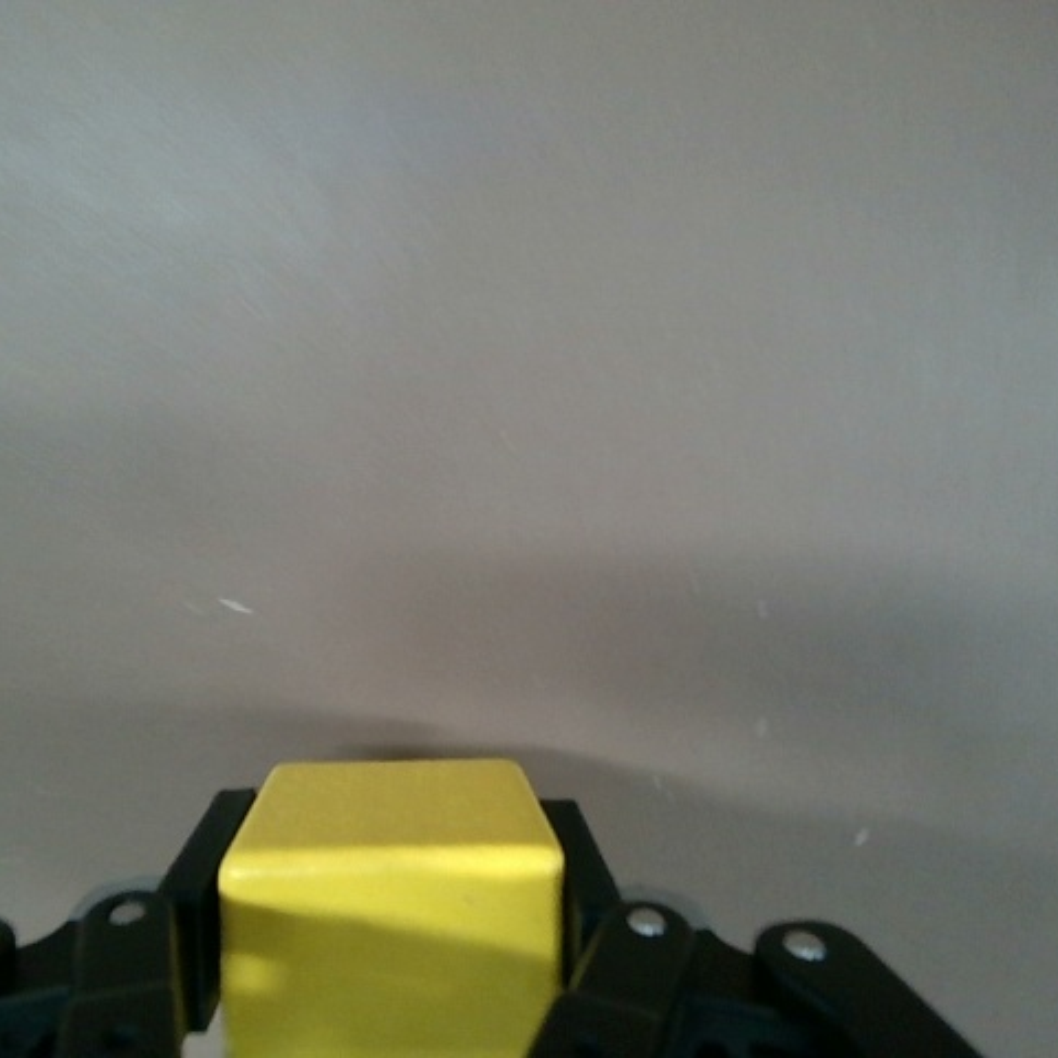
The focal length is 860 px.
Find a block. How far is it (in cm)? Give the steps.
Position in the image: (386, 893)
Endpoints: (221, 909), (560, 909)
Size in the image = 560 − 221 = 339 px
True size ≈ 4.9 cm
Distance = focal length × true size ÷ size in the image = 860 × 4.9 ÷ 339 = 12.4 cm
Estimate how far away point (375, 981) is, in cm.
12.5
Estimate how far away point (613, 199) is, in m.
0.17
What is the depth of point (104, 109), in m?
0.17
